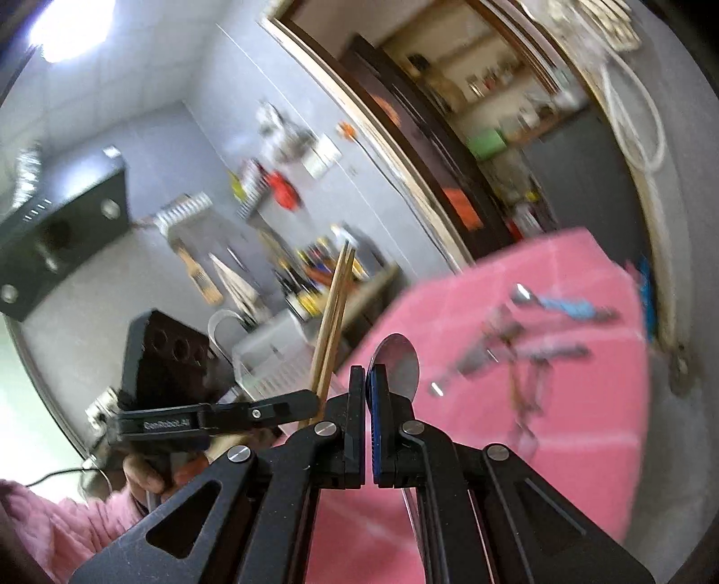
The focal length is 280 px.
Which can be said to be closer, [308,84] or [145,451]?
[145,451]

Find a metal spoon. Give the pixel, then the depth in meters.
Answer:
[400,364], 0.135 meters

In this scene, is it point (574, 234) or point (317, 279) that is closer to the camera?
point (574, 234)

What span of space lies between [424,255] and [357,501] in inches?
33.87

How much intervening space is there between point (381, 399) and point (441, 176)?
5.541ft

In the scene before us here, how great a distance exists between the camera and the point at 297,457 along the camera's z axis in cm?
6.4

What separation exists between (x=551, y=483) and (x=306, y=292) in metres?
1.08

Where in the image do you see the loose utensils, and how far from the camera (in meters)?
[556,351], 0.206 meters

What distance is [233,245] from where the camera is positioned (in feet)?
3.92

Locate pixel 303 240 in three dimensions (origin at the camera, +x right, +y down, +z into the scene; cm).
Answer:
(-27.2, -29.4, 126.5)

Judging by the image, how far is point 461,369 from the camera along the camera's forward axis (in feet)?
1.01

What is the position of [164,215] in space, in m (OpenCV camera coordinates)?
(-0.816, -0.362, 0.889)

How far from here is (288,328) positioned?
421mm

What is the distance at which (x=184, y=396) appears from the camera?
0.20 m

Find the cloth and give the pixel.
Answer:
(584,427)

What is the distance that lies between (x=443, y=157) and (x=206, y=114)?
55.28 inches

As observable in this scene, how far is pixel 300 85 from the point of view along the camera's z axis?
778 millimetres

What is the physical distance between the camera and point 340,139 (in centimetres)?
85.4

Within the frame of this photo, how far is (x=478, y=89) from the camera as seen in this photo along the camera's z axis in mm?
1381

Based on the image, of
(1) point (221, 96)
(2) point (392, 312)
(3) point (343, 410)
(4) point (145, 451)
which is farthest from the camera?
(1) point (221, 96)
